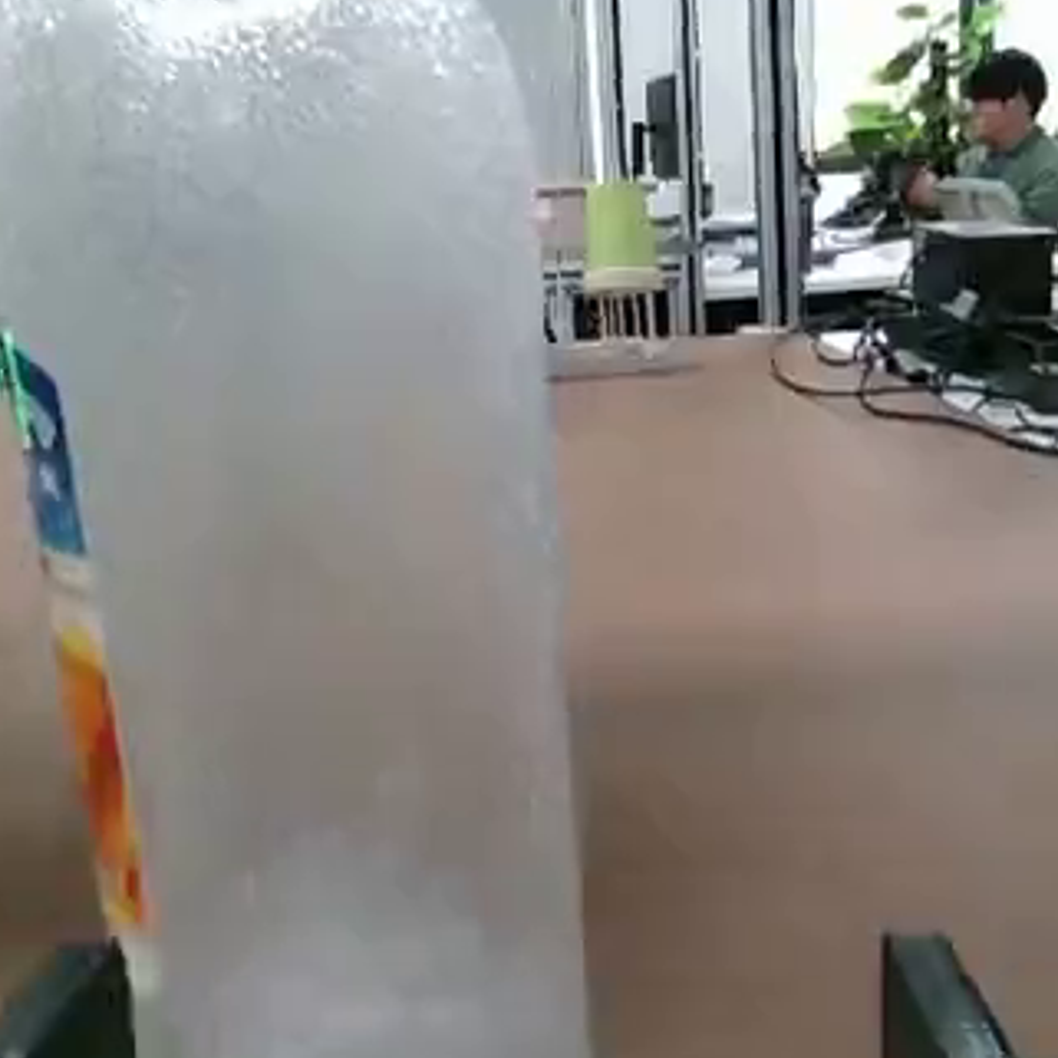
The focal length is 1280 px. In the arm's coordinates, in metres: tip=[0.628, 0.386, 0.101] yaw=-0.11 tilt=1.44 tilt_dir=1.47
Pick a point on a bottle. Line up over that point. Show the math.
Bottle: at (242, 169)
Going straight down, the gripper lands: below the picture
Error right in the picture ≈ -0.031 m
Error up in the picture ≈ 0.029 m
Picture right, in the arm's axes = (cos(yaw), sin(yaw)) = (cos(-0.11), sin(-0.11)) = (0.994, -0.110)
Picture up, in the arm's axes = (-sin(yaw), cos(yaw)) = (0.110, 0.994)
Move = error right × picture right + error up × picture up = -0.031 × (0.994, -0.110) + 0.029 × (0.110, 0.994) = (-0.028, 0.032) m
New position = tip + move = (0.628, 0.386) + (-0.028, 0.032) = (0.600, 0.418) m
Distance to move = √((-0.028)² + 0.032²) = 0.043 m
Already lined up (within 0.02 m)? 0.043 ≥ 0.02, so no
